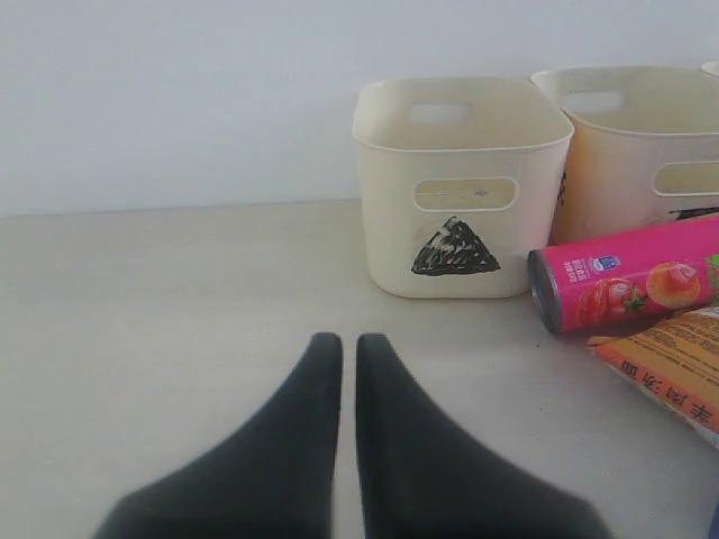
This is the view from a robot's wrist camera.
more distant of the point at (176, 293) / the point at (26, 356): the point at (176, 293)
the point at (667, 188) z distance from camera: 52.8 cm
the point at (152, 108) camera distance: 62.8 cm
